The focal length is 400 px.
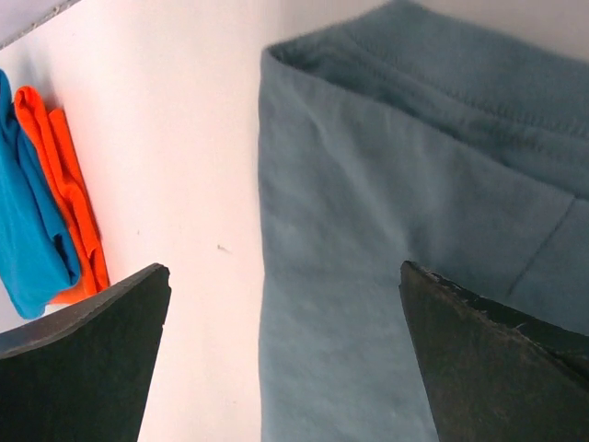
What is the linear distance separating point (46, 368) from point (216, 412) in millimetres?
254

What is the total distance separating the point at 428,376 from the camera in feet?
0.398

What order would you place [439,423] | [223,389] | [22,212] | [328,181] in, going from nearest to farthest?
[439,423] → [328,181] → [223,389] → [22,212]

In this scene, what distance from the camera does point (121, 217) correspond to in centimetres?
33.3

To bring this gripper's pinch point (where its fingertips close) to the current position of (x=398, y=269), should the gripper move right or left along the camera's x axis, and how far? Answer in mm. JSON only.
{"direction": "right", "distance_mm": 47}

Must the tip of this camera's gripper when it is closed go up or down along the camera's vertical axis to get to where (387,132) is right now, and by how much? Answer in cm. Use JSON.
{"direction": "up", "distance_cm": 5.3}

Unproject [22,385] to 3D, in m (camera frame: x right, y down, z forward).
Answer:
(-0.046, 0.028, 0.065)

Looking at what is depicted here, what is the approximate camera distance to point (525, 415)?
7.3 cm

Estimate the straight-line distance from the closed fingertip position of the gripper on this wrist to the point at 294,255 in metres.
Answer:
0.051

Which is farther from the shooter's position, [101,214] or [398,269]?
[101,214]

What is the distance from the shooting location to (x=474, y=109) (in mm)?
135

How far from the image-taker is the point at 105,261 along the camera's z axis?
37.3cm

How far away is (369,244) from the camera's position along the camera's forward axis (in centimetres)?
17.3

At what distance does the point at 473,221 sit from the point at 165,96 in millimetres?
204

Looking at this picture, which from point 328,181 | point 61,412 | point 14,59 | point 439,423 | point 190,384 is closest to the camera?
point 61,412

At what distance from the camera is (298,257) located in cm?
19.8

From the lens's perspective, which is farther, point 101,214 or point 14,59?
point 14,59

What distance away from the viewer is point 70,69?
338mm

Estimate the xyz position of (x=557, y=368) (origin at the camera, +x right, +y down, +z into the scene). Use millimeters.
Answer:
(42, 24, 64)

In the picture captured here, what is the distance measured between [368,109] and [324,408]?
0.506 feet

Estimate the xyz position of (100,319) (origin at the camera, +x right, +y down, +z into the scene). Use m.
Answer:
(-0.046, 0.023, 0.092)

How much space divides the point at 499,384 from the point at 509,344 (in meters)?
0.010

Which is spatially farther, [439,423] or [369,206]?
[369,206]

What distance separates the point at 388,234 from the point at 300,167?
0.052 m

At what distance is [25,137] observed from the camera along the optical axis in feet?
1.167

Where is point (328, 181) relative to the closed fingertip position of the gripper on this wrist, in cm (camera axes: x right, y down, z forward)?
(1.9, -3.6, 3.2)
